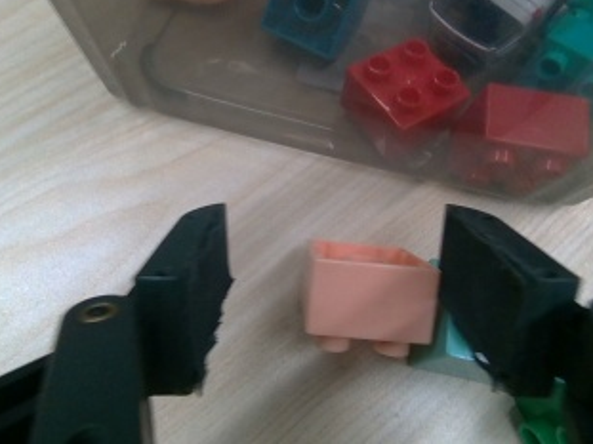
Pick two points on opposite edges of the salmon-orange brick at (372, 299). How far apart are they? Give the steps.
Physical span: about 2.8 cm
Edges: (305, 293), (436, 305)
Span in the image = sqrt((436 - 305)^2 + (305 - 293)^2) = 132 px
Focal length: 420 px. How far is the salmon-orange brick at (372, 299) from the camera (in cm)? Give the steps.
Distance = focal length * physical span / span in the image = 420 * 2.8 / 132 = 8.9 cm
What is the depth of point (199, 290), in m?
0.076
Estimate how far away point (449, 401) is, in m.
0.124
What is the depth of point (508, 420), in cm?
12.3
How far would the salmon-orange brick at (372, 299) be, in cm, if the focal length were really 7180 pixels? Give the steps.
Distance = focal length * physical span / span in the image = 7180 * 2.8 / 132 = 152.3 cm
